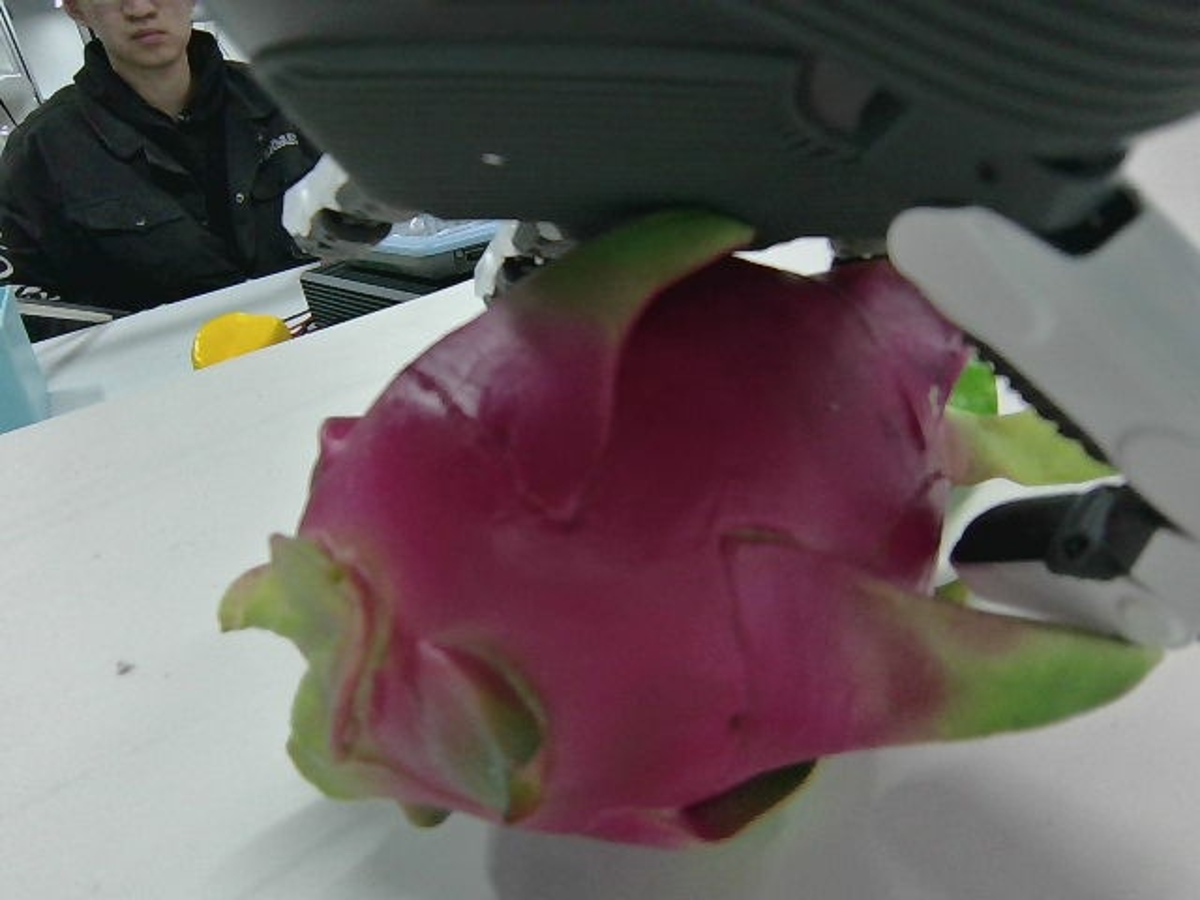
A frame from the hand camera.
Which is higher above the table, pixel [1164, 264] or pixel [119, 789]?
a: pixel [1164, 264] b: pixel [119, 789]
a
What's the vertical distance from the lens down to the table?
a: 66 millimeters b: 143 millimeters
b
